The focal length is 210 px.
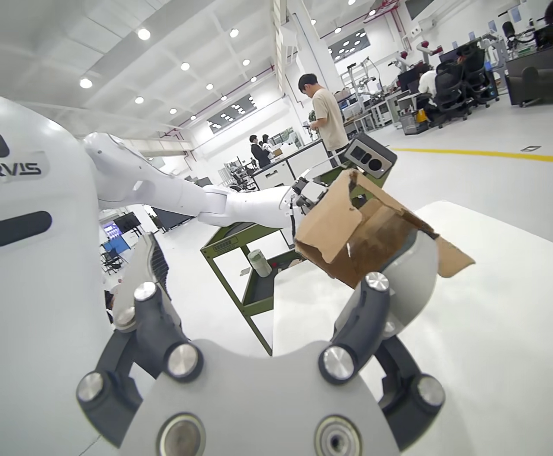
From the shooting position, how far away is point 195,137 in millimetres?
5741

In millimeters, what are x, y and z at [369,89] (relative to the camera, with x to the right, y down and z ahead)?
(2740, -3513, 5062)

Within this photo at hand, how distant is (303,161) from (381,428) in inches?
72.34

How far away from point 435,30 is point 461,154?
15.890 feet

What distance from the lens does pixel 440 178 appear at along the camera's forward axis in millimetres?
2002

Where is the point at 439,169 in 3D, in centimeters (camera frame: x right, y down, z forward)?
(197.2, -62.8, 217.0)

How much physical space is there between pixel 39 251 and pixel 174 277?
303.4 cm

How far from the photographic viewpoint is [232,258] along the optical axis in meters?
2.680

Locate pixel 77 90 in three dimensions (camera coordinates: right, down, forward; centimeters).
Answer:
(-335.1, -245.9, 352.2)

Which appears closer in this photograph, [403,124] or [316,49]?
[403,124]

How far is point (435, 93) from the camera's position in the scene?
10.271ft

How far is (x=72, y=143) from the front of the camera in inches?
10.10

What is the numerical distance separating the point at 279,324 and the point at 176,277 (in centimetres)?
275.5

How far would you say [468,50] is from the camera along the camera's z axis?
2871 mm

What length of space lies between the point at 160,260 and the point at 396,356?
113mm

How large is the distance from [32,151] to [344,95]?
639.0cm

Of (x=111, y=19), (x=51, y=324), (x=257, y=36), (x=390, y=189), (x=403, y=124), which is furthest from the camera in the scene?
(x=257, y=36)

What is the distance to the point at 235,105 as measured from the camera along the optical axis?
18.784 ft

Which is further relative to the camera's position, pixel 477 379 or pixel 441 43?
pixel 441 43

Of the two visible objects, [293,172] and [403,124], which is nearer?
[293,172]

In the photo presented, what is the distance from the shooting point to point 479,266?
369mm

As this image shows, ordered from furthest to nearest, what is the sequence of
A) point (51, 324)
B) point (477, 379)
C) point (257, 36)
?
1. point (257, 36)
2. point (477, 379)
3. point (51, 324)

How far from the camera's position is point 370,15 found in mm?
5061
